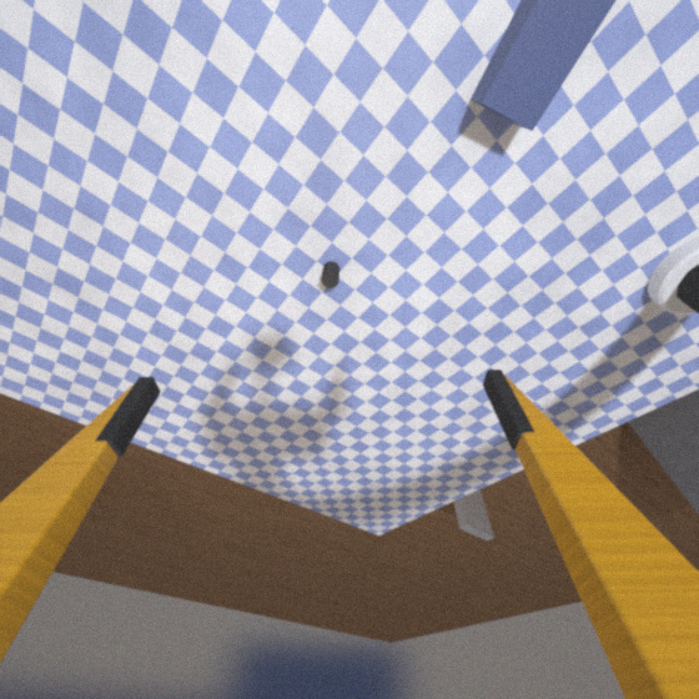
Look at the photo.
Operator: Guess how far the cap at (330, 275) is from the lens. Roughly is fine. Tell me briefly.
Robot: Depth: 35 cm.
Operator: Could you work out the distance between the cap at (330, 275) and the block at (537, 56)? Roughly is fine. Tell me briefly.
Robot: Somewhere around 23 cm.
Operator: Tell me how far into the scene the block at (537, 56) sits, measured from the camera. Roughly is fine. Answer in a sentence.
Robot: It's 23 cm away.
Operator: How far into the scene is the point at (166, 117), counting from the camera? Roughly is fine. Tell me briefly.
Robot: 29 cm from the camera.
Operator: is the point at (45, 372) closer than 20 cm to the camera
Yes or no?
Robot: No
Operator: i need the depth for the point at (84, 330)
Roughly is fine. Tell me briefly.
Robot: Around 43 cm.
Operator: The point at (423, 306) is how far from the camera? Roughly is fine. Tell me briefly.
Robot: About 40 cm from the camera.
